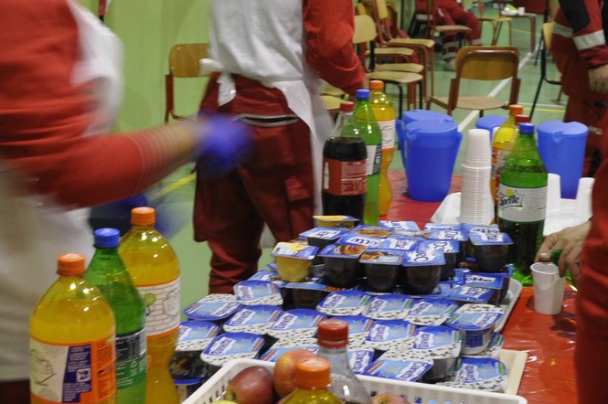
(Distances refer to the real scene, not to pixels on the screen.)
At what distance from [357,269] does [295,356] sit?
1.84ft

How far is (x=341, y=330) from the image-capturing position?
3.95 feet

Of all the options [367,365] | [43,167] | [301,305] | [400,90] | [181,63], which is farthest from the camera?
[400,90]

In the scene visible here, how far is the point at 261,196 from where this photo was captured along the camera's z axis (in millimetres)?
3148

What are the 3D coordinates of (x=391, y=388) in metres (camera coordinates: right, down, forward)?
(0.13, 0.28, 1.49)

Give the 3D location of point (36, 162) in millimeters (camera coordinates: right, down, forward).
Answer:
(-342, -55, 1312)

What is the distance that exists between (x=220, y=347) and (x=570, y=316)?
0.79 meters

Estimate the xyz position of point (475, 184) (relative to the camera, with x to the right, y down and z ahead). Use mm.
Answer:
(432, -44, 2420)

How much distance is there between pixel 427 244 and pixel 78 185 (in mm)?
892

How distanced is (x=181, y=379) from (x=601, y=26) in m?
2.99

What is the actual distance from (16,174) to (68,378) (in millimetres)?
279

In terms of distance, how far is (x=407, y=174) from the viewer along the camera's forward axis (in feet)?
9.74

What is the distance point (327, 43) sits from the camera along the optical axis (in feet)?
9.87

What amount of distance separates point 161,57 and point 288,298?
16.0 feet

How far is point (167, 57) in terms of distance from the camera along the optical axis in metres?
6.64

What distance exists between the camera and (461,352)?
173cm

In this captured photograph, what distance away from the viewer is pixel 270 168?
3.12 m

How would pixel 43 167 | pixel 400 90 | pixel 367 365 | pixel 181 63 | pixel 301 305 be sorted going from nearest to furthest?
pixel 43 167
pixel 367 365
pixel 301 305
pixel 181 63
pixel 400 90

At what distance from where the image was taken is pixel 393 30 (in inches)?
412

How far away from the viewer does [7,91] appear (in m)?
1.29

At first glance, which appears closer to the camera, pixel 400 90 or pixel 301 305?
pixel 301 305

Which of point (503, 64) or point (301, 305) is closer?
point (301, 305)
